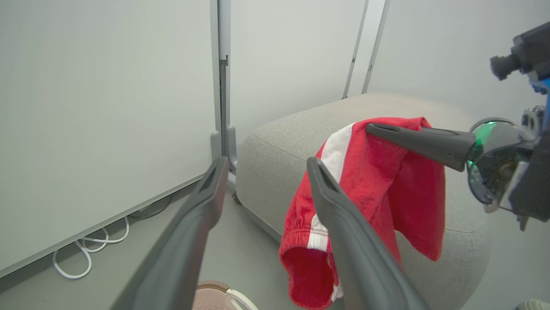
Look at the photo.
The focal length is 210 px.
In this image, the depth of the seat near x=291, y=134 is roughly 53.3 cm.
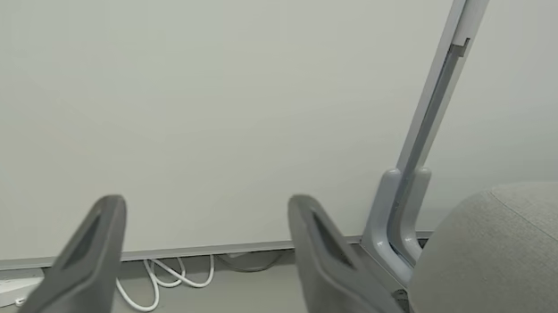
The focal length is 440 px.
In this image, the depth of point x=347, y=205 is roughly 90.5 cm.
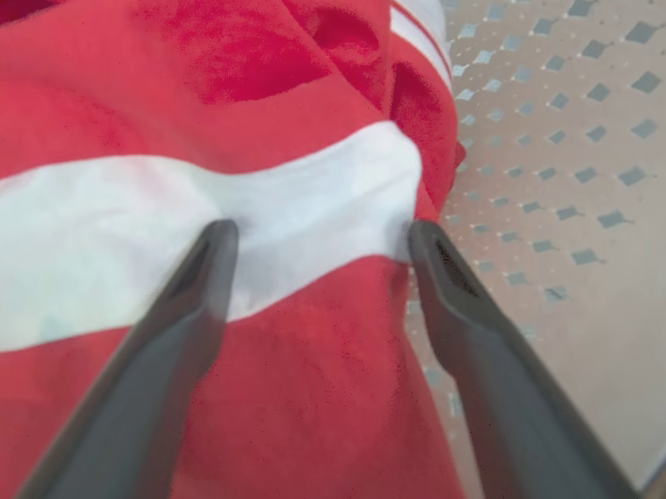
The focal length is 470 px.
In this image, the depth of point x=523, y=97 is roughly 14.6 cm.
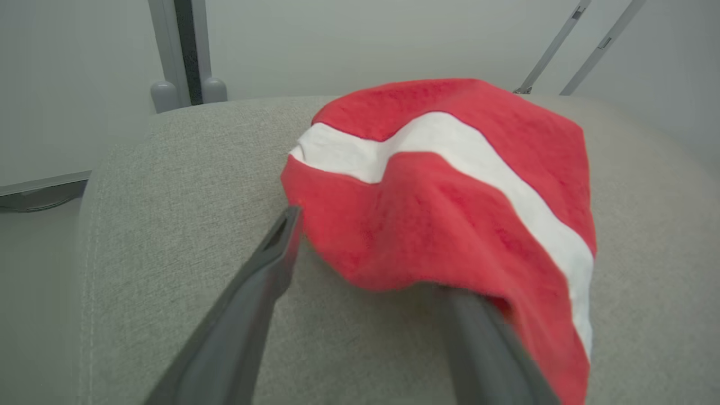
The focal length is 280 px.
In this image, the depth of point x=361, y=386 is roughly 12.3 cm.
